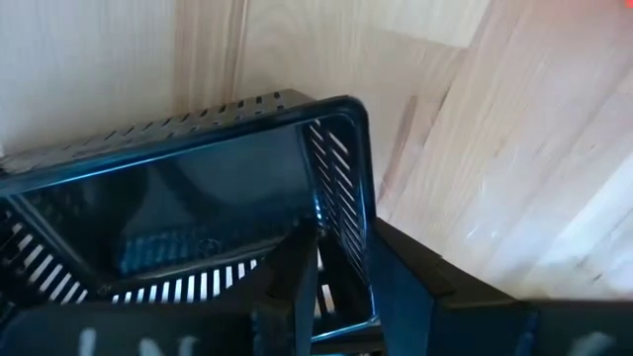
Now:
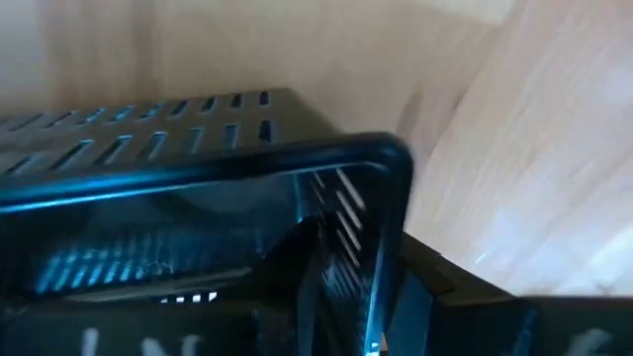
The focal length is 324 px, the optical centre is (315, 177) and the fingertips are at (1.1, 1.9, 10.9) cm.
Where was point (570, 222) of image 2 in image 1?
[541, 199]
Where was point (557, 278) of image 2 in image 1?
[539, 250]
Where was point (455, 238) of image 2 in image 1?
[448, 213]
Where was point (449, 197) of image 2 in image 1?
[440, 179]
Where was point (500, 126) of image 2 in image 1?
[473, 123]
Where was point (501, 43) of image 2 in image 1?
[468, 60]
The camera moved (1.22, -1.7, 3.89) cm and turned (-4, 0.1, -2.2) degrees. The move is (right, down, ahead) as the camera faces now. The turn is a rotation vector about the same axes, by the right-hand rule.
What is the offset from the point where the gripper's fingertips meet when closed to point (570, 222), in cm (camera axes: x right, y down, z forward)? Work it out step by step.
Match in image 1: (541, 199)
Lens distortion: small
Corrected for the turn = (541, 199) rotated by (4, -0.1, 2.2) degrees = (539, 185)
Shift in y = 185 - 222 = -37 px
Pixels from centre = 185 - 177 = 8 px
Depth = (focal length · move down - pixels from centre · move ahead) / shift = (324 · (-1.7) - 8 · 3.89) / (-37) = (-550.8 - 31.12) / (-37) = -581.92 / (-37) = 15.7 cm
Right of the camera ≈ 12.6 cm
Down from the camera ≈ 2.2 cm
Offset = (right, down, depth) - fingertips = (12.6, 2.2, 15.7) - (1.1, 1.9, 10.9) = (11.5, 0.3, 4.8) cm
Between the fingers? no
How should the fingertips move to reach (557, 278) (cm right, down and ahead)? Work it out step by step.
Match in image 1: (539, 250)
Lens distortion: small
Corrected for the turn = (539, 250) rotated by (4, -0.1, 2.2) degrees = (533, 235)
Shift in y = 235 - 278 = -43 px
Pixels from centre = 235 - 177 = 58 px
Depth = (focal length · move down - pixels from centre · move ahead) / shift = (324 · (-1.7) - 58 · 3.89) / (-43) = (-550.8 - 225.62) / (-43) = -776.42 / (-43) = 18.1 cm
Right of the camera ≈ 13.7 cm
Down from the camera ≈ 5.7 cm
Offset = (right, down, depth) - fingertips = (13.7, 5.7, 18.1) - (1.1, 1.9, 10.9) = (12.6, 3.8, 7.2) cm
Between the fingers? no
